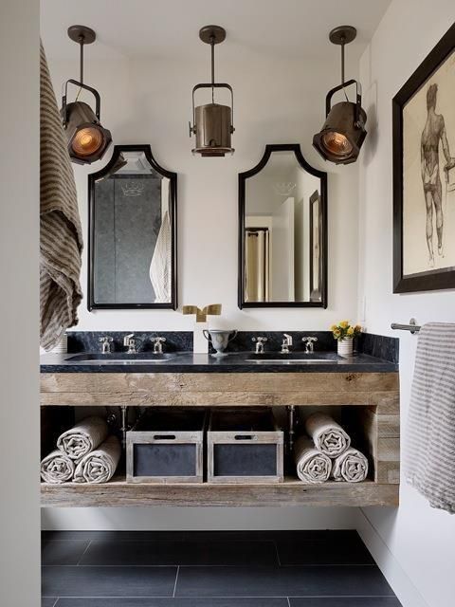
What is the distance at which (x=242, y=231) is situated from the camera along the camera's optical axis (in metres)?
2.67

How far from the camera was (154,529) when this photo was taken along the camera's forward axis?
265cm

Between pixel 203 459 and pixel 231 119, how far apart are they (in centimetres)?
168

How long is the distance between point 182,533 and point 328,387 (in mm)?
1186

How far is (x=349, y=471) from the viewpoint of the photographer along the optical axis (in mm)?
2109

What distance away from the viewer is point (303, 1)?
85.9 inches

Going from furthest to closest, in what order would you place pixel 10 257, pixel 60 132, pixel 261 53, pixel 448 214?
pixel 261 53, pixel 448 214, pixel 60 132, pixel 10 257

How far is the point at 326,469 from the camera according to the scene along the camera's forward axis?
2.12 m

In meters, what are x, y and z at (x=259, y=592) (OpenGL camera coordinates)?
(0.13, -1.20, -2.10)

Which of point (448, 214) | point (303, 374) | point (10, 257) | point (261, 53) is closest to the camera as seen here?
point (10, 257)

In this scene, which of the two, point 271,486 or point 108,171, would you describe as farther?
point 108,171

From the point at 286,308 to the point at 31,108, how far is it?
2122 millimetres

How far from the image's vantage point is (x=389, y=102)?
2236 millimetres

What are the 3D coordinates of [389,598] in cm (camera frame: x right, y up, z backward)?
(65, -119, -205)

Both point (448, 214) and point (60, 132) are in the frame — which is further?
point (448, 214)

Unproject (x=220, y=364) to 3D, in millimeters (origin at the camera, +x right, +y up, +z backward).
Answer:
(-30, -256, -2119)

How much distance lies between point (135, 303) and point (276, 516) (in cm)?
134

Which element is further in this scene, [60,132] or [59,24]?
[59,24]

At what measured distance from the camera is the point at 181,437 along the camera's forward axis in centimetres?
212

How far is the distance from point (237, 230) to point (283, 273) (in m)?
0.34

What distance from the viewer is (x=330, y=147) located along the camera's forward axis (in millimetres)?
2459

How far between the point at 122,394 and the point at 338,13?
194cm

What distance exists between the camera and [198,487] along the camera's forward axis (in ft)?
6.87
